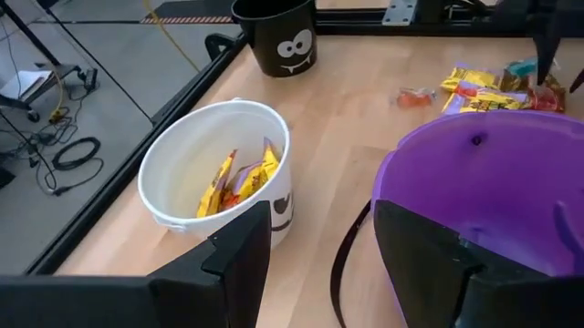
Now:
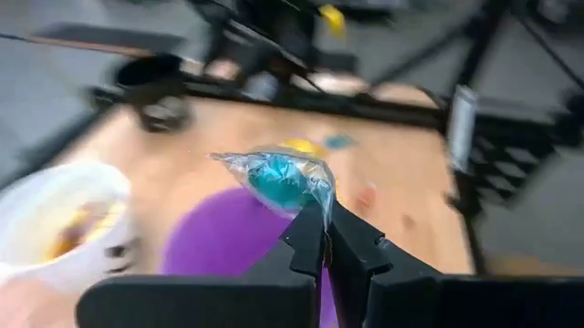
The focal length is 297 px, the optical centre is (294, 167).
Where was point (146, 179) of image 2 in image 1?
hidden
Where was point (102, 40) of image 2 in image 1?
[200, 13]
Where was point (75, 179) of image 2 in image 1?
[224, 121]
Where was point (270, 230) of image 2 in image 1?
[484, 181]
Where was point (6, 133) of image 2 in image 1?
[136, 106]
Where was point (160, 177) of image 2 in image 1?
[298, 123]
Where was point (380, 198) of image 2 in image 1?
out of view
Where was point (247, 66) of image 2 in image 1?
out of view
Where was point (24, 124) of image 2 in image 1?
[147, 97]
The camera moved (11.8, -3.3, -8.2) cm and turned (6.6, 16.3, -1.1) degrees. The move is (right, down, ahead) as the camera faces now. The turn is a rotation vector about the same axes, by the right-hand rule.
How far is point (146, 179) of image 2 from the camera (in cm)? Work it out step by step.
In image 1: hidden, so can't triangulate
Estimated depth ≈ 52.3 cm
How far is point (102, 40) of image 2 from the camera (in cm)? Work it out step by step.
In image 1: (200, 13)
Lens distortion: small
Without the rotation = (200, 13) rotated by (-6.6, -16.3, 1.1) degrees = (107, 34)
Parallax in y = 34 - 40 = -6 px, too small to triangulate
Estimated depth ≈ 306.4 cm
